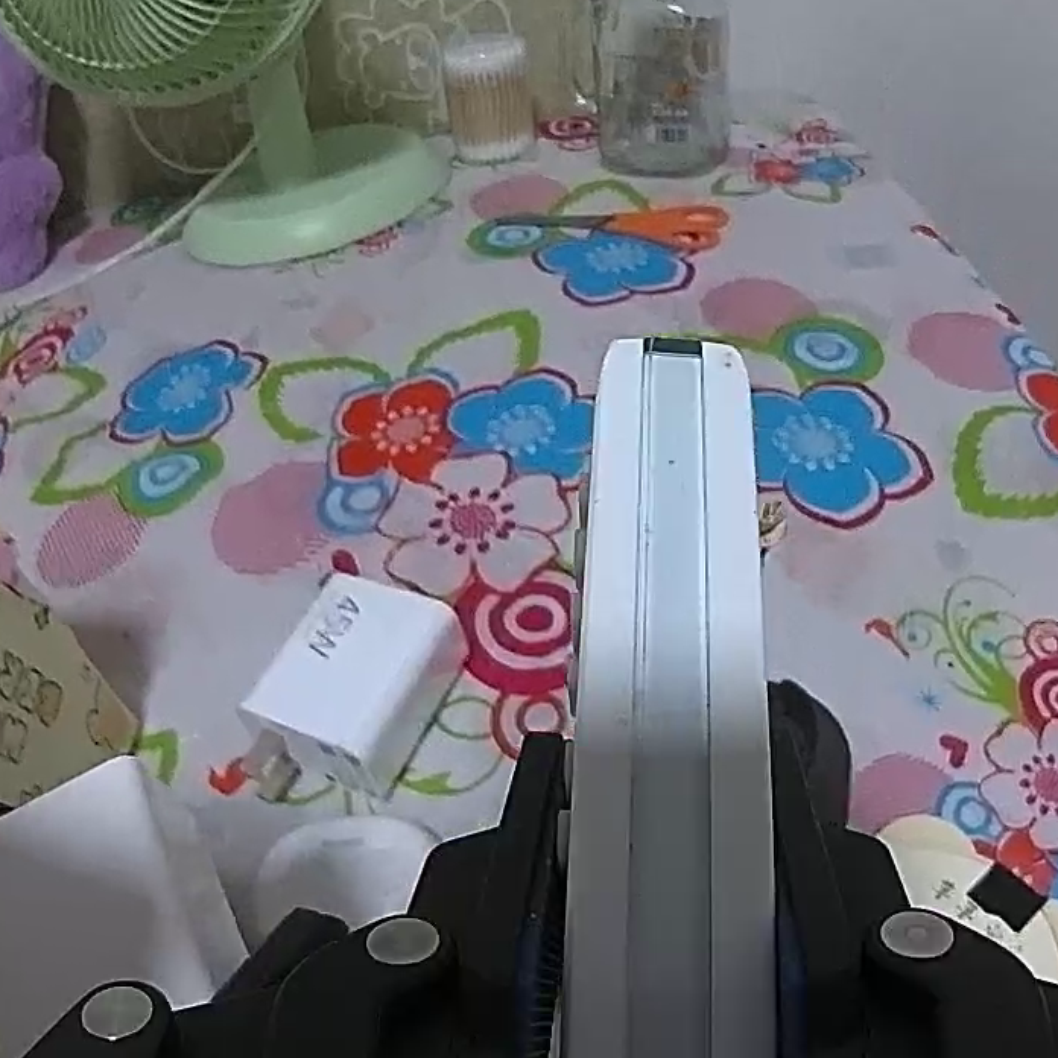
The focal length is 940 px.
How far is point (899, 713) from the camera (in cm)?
26.3
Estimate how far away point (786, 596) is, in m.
0.297
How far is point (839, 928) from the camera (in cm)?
8.0
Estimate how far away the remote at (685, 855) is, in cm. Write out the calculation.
True size: about 2.0 cm
Endpoints: (565, 854), (773, 856)
Size in the image = sqrt((773 - 565)^2 + (856 - 854)^2) = 208 px
Distance = focal length * true size / size in the image = 940 * 2.0 / 208 = 9.0 cm
